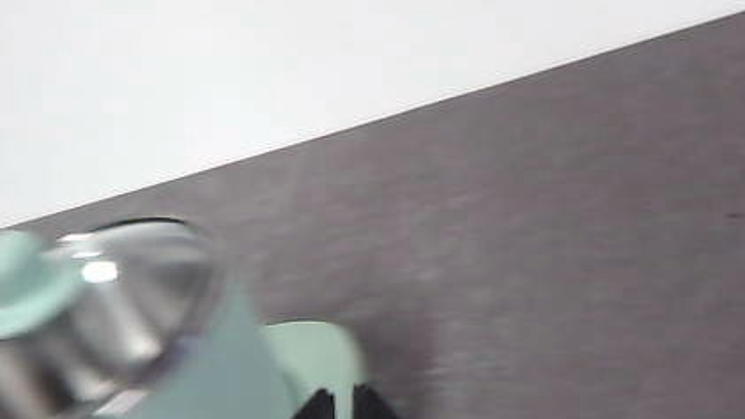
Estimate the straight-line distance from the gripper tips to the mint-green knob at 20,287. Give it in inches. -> 9.1in, roughly.
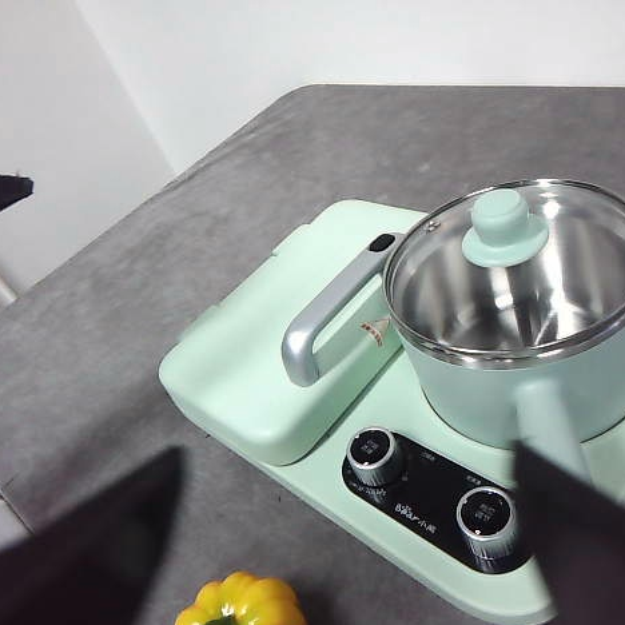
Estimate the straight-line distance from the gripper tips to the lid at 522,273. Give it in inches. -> 9.9in, roughly.
